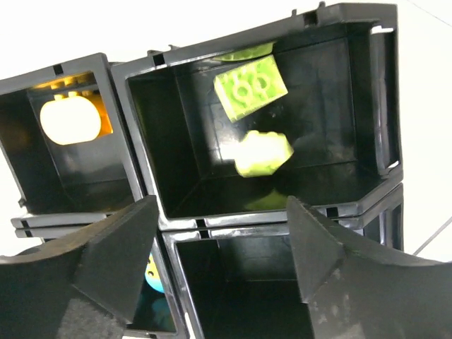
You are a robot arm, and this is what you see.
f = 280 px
Query: Along the approach direction, how far is the plastic tray seen at [335, 54] past the fingertips? A rough figure will do.
Result: 0.12 meters
Query: Give the lateral move that would center the gripper on the small lime green square brick seen at [250, 86]. A rough figure will do.
Result: right 0.02 meters
Query: Determine if the end effector, advanced 0.2 meters along its pointing direction, would still be short of the small lime green square brick seen at [250, 86]. Reply YES or NO.
Result: NO
